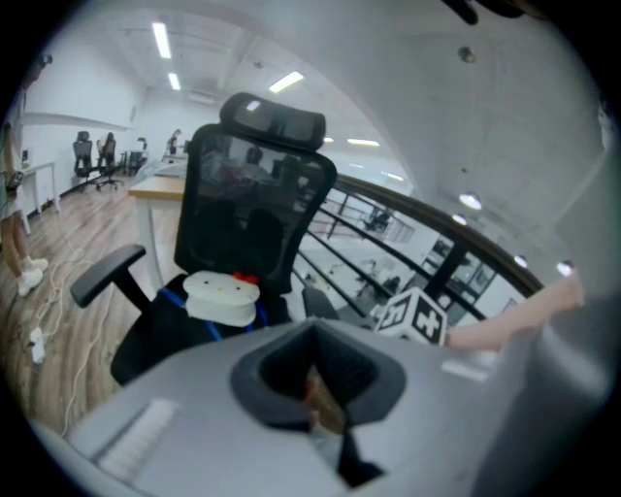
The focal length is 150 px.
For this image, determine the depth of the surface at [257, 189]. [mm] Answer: Approximately 440 mm.
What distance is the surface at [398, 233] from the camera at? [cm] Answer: Roughly 444.3 cm.
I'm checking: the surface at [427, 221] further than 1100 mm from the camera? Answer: no
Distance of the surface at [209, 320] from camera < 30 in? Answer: yes
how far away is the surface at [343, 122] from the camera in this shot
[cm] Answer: It's 367.6 cm away.
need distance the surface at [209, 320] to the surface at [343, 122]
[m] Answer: Approximately 5.516 m.
